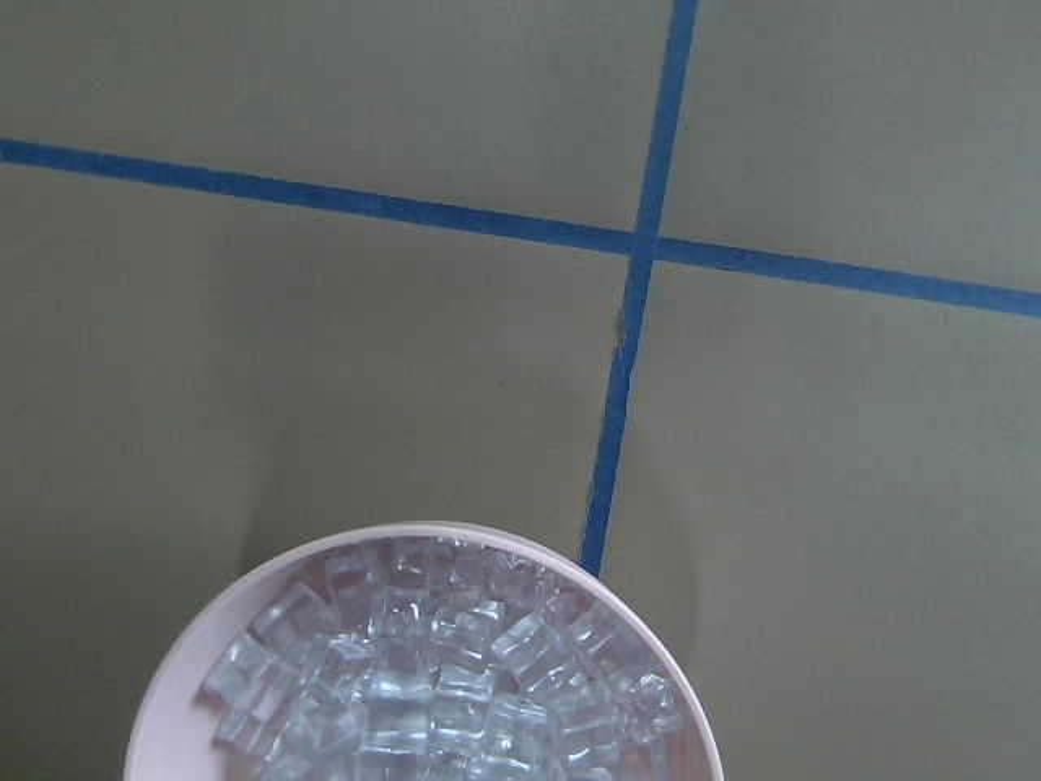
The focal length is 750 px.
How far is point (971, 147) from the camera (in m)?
0.318
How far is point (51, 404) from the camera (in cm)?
34.4
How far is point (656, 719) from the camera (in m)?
0.265
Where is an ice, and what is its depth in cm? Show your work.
Pixel: (298, 617)
Opposite edges: (277, 603), (309, 640)
Apparent span = √((309 − 277)² + (640 − 603)²) = 49 px
Actual span ≈ 1.9 cm
Depth = focal length × actual span / apparent span = 750 × 1.9 / 49 = 29.1 cm
